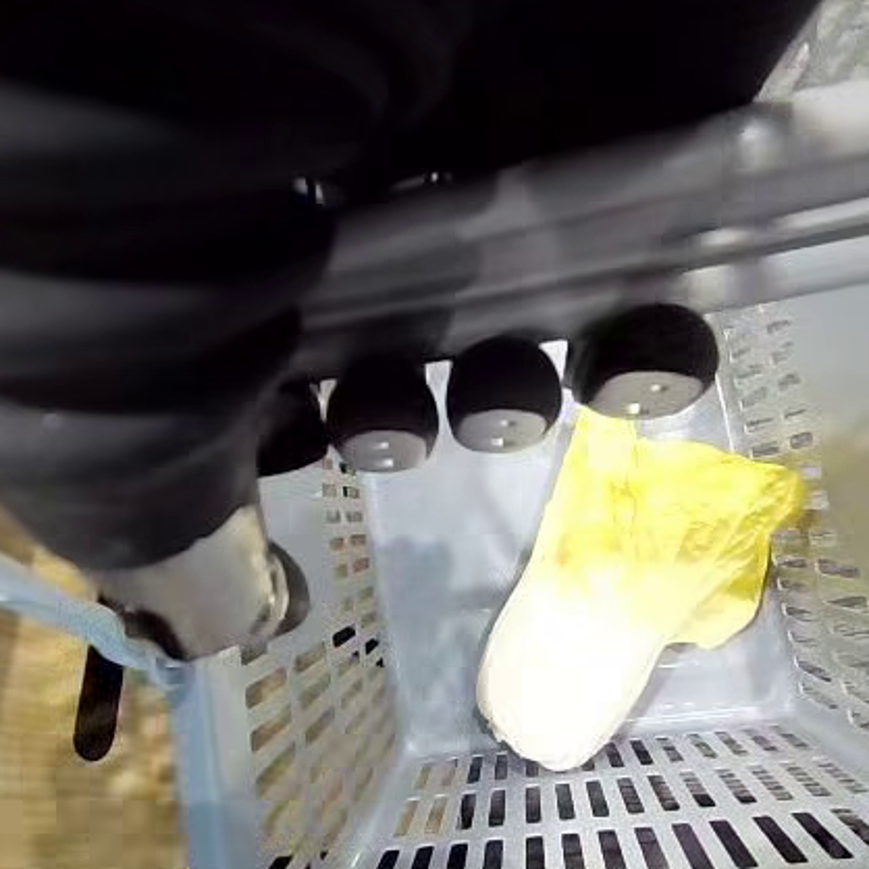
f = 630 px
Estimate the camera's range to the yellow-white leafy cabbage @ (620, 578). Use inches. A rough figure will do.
About 12 inches.
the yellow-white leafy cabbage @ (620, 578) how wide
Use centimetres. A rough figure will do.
Somewhere near 10 centimetres.
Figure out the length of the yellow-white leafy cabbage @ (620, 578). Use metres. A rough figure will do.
I'd put the yellow-white leafy cabbage @ (620, 578) at 0.16 metres.
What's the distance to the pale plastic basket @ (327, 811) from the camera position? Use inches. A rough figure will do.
It's 10 inches away.
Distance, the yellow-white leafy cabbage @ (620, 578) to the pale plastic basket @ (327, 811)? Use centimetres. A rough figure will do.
The distance is about 16 centimetres.
